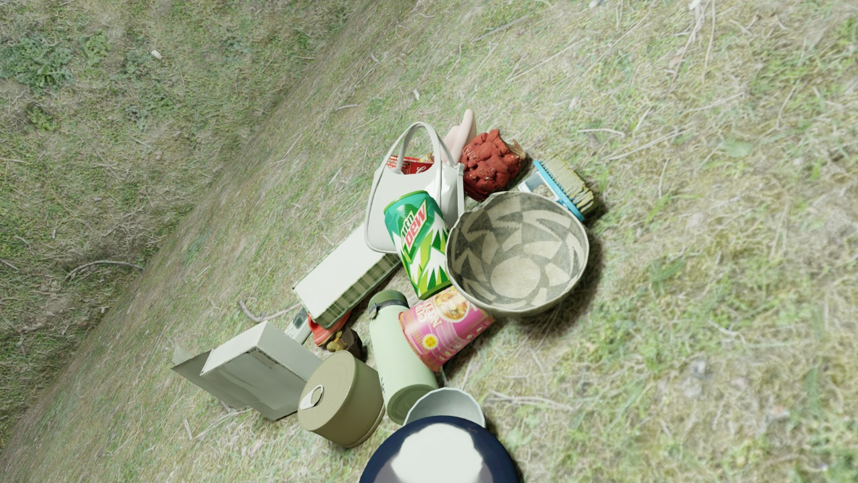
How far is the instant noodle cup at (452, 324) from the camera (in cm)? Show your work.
Edges: (412, 350), (467, 300)
Real size across the line of sight: about 10.2 cm
Apparent size = sqrt((467 - 412)^2 + (350 - 300)^2) = 74 px
Focal length: about 620 px
Depth = focal length * real size / apparent size = 620 * 10.2 / 74 = 85.5 cm
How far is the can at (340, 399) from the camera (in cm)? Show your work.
Edges: (368, 365), (322, 436)
Real size across the line of sight: about 12.9 cm
Apparent size = sqrt((368 - 322)^2 + (436 - 365)^2) = 85 px
Depth = focal length * real size / apparent size = 620 * 12.9 / 85 = 94.1 cm
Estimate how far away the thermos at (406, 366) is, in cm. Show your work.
Edges: (373, 295), (403, 424)
Real size across the line of sight: about 19.2 cm
Apparent size = sqrt((403 - 373)^2 + (424 - 295)^2) = 132 px
Depth = focal length * real size / apparent size = 620 * 19.2 / 132 = 90.2 cm
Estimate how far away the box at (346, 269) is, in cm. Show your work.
Edges: (318, 324), (393, 254)
Real size across the line of sight: about 18.8 cm
Apparent size = sqrt((393 - 318)^2 + (324 - 254)^2) = 103 px
Depth = focal length * real size / apparent size = 620 * 18.8 / 103 = 113.2 cm
